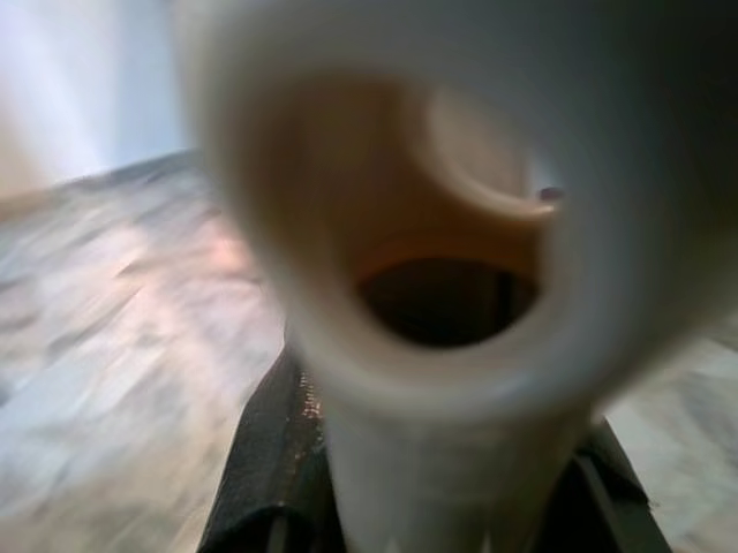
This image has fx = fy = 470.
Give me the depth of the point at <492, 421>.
2.3 in
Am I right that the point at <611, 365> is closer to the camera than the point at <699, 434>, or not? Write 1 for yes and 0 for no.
1
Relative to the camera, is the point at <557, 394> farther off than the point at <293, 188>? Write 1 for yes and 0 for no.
0
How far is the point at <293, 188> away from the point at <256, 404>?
1.9 in
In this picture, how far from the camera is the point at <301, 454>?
2.7 in
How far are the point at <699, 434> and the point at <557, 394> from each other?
43.1 in
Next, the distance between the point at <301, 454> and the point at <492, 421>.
1.1 in
